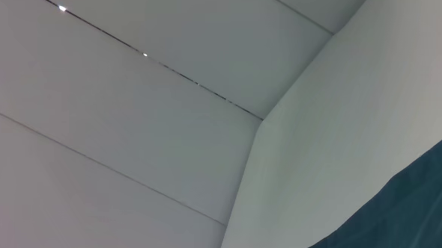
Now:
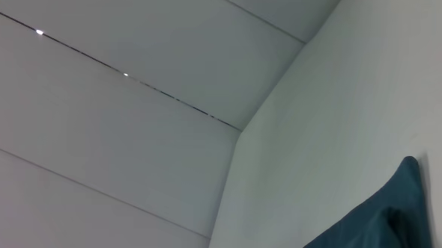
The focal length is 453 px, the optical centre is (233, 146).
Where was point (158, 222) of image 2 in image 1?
[175, 207]
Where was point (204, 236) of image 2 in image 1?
[221, 223]
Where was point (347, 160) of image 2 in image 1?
[375, 157]
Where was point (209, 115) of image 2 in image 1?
[230, 102]
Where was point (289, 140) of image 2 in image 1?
[312, 133]
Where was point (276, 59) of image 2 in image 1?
[302, 48]
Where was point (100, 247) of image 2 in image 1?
[118, 228]
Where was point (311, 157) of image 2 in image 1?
[335, 152]
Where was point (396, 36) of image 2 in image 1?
[433, 32]
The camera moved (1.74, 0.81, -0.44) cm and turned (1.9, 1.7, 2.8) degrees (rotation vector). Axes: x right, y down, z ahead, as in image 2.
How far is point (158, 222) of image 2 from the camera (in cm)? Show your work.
Same point in image 1: (175, 207)
Lens distortion: small
Without the rotation = (175, 207) rotated by (-1.9, -1.7, -2.8) degrees = (164, 226)
Shift in x = 164 − 158 = 6 px, too small to triangulate
Depth by eye ≈ 112.0 cm
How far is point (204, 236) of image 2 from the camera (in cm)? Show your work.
Same point in image 1: (221, 223)
Lens distortion: small
Without the rotation = (221, 223) rotated by (-1.9, -1.7, -2.8) degrees = (212, 239)
Shift in x = 212 − 204 = 8 px, too small to triangulate
Depth by eye ≈ 114.9 cm
